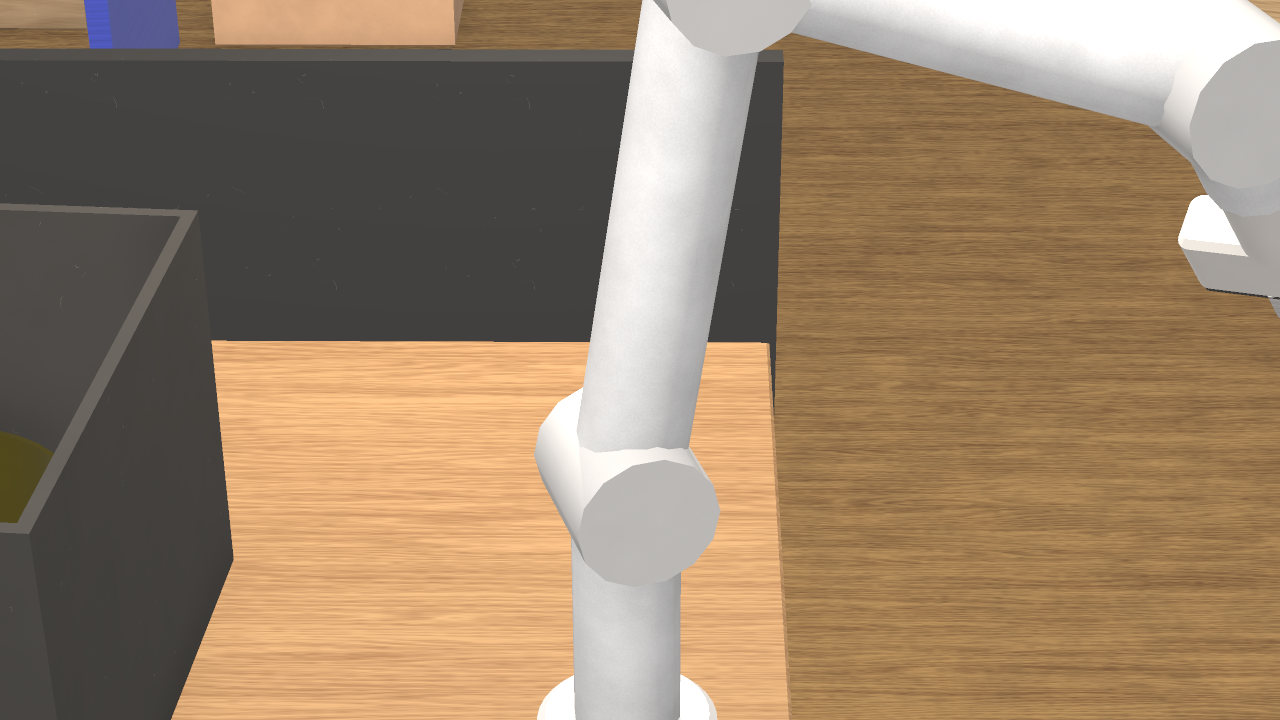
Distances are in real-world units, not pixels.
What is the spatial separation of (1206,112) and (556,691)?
0.441 meters

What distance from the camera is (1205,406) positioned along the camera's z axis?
3.297 m

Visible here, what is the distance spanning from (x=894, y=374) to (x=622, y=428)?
2260 millimetres

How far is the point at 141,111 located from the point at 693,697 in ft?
2.153

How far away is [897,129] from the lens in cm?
403.7

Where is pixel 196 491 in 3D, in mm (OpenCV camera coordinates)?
(-234, 69, 1334)

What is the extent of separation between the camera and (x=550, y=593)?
1395mm

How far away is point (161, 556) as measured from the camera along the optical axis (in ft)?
4.162

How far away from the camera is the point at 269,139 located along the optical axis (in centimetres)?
170.2

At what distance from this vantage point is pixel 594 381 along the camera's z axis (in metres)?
1.141

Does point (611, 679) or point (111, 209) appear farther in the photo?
point (111, 209)

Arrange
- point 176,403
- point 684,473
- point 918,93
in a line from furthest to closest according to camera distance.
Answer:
1. point 918,93
2. point 176,403
3. point 684,473

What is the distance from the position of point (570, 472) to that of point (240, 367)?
50.7 cm

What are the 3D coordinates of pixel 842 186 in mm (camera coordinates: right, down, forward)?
(309, -265, 3860)

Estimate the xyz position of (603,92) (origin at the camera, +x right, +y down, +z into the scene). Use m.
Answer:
(-0.024, -0.178, 1.681)

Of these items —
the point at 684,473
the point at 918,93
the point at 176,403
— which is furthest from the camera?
the point at 918,93

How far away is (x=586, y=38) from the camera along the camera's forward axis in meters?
4.361

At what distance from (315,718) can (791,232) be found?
2.487 metres

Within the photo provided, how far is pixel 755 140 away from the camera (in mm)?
1697

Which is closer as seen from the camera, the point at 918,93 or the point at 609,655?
the point at 609,655

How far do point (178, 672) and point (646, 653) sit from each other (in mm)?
268

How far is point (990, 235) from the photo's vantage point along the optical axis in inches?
146.38

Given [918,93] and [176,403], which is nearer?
[176,403]
